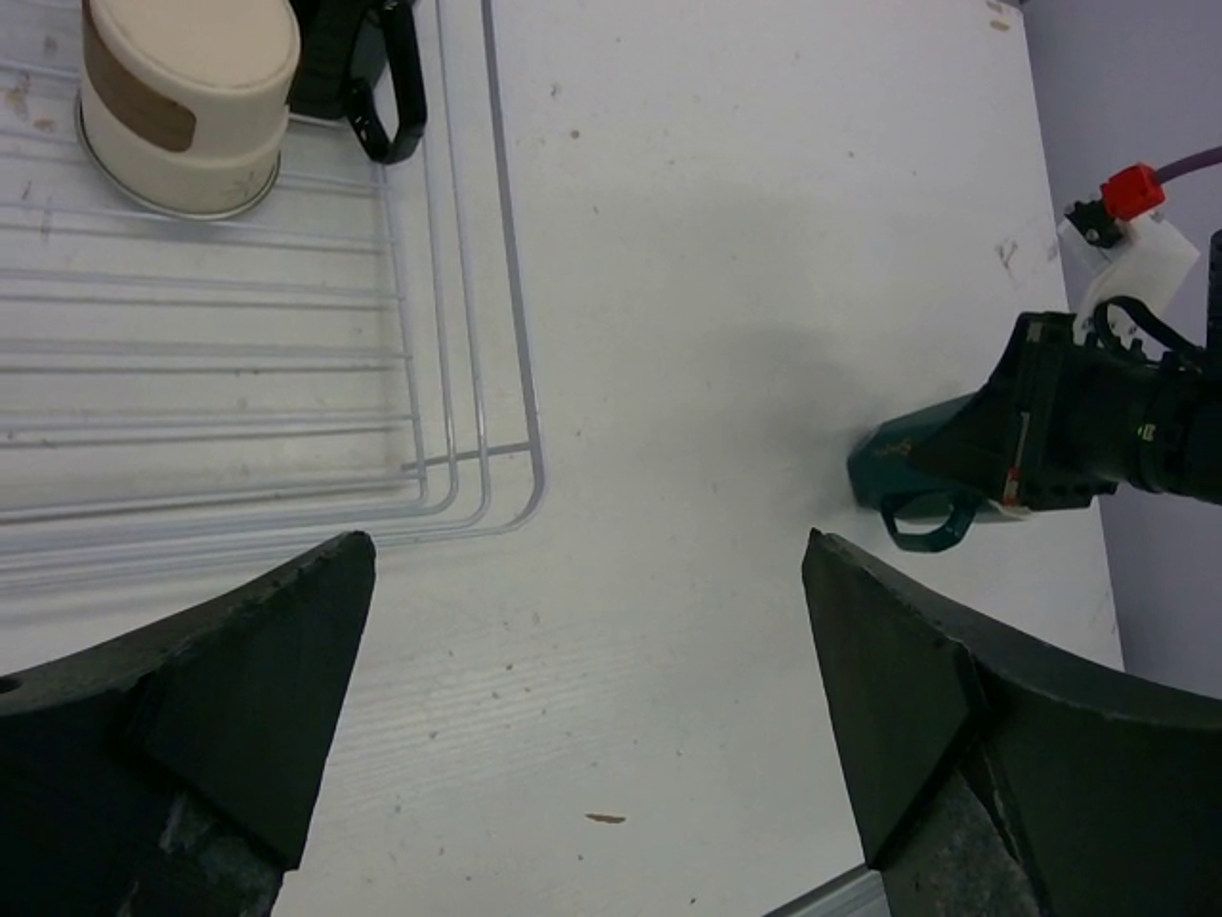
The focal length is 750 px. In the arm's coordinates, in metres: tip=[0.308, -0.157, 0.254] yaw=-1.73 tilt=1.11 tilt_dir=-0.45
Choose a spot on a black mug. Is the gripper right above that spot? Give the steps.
Black mug: pixel (350, 37)
Spot straight below the gripper: (342, 599)
Gap right in the picture ≈ -0.028 m
Gap up in the picture ≈ 0.237 m
Picture right, in the arm's axes = (cos(yaw), sin(yaw)) = (cos(-1.73), sin(-1.73)) = (-0.159, -0.987)
Picture up, in the arm's axes = (-sin(yaw), cos(yaw)) = (0.987, -0.159)
Move = gap right × picture right + gap up × picture up = -0.028 × (-0.159, -0.987) + 0.237 × (0.987, -0.159) = (0.238, -0.010) m
Goal = tip + move = (0.308, -0.157) + (0.238, -0.010) = (0.546, -0.167) m
Distance to move = √(0.238² + (-0.010)²) = 0.238 m
Lined up (within 0.02 m)? 0.238 ≥ 0.02, so no
